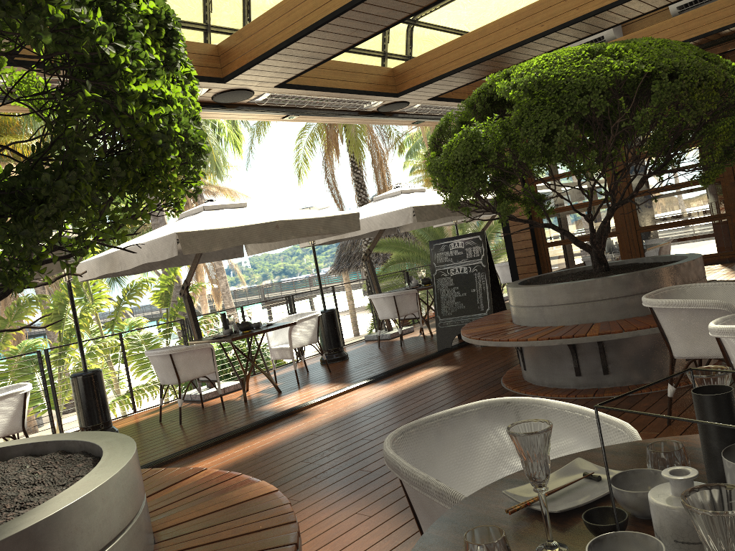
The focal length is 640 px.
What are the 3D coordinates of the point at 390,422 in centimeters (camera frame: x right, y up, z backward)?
(19, -127, -508)

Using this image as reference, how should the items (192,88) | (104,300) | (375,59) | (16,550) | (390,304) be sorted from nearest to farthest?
1. (16,550)
2. (192,88)
3. (375,59)
4. (390,304)
5. (104,300)

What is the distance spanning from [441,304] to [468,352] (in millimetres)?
815

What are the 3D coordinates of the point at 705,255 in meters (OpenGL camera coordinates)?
(4.02, 0.10, -7.56)

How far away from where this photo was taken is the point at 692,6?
7.04m

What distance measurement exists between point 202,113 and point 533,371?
12.7 feet

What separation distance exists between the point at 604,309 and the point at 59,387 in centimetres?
1004

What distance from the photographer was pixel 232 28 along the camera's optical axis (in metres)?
5.46

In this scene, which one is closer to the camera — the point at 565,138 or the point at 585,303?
the point at 565,138

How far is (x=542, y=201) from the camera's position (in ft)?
21.1

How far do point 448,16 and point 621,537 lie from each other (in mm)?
7063

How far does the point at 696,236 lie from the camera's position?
761 cm

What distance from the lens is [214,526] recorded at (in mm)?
2163

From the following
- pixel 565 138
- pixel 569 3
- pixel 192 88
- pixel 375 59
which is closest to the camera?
pixel 192 88

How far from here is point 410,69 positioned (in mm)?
6681

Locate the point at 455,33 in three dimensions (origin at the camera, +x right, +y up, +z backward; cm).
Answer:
(106, 277, -765)

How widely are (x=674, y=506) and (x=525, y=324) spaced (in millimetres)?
4406

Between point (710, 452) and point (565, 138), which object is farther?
point (565, 138)

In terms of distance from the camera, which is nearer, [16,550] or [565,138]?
[16,550]

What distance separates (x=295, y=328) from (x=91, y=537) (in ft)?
19.5

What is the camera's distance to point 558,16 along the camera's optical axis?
18.1 ft

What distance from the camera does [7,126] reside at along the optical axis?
771 inches

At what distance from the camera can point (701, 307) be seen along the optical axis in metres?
3.51
